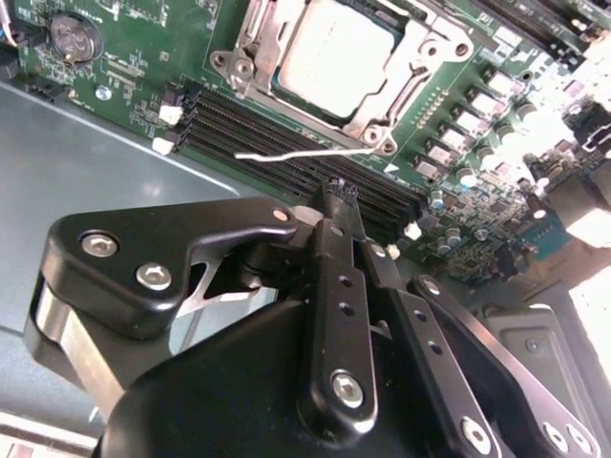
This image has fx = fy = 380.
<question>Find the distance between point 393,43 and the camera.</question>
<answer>15.8cm</answer>
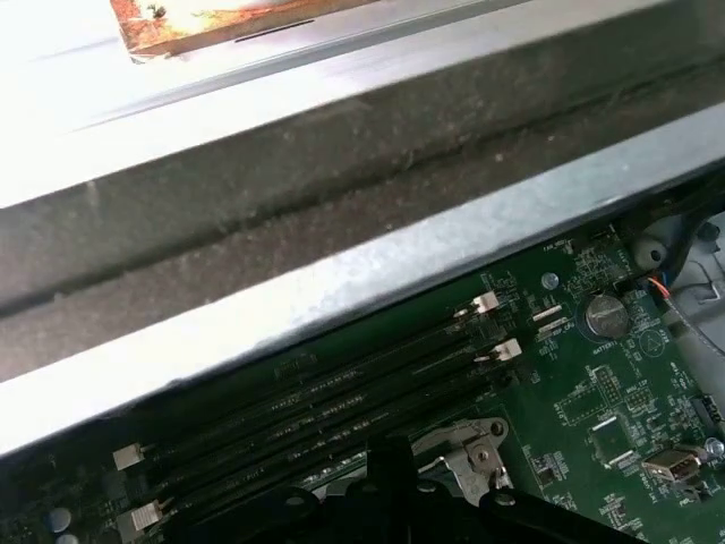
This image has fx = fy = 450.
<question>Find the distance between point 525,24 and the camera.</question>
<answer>25.3cm</answer>
